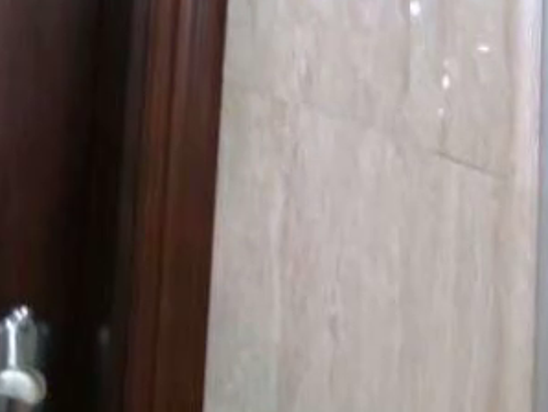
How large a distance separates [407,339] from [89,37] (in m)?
0.394

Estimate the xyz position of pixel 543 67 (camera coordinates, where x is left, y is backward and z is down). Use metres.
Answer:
(-0.380, -0.814, -0.146)

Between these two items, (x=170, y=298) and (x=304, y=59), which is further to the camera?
(x=304, y=59)

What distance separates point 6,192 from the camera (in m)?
0.535

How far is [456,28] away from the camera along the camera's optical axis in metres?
0.727

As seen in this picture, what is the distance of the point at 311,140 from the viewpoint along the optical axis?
1.953ft

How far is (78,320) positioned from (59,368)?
0.113 ft

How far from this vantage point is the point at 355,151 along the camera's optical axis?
24.58 inches

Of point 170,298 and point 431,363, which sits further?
point 431,363

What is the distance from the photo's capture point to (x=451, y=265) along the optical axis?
0.688m

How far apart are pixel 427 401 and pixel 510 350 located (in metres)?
0.158

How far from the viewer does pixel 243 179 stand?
1.812 feet

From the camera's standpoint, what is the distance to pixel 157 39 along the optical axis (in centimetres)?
51.0

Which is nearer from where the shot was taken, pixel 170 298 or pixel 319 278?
pixel 170 298

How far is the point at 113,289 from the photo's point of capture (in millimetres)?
502

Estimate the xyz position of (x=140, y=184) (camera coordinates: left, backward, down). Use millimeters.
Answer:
(105, -496, -12)

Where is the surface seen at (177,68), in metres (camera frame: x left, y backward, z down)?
(0.077, -0.513, -0.085)

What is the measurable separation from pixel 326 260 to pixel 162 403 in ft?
0.648

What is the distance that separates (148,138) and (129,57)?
2.50 inches

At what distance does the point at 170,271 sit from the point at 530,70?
22.27 inches

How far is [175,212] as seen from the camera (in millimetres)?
498
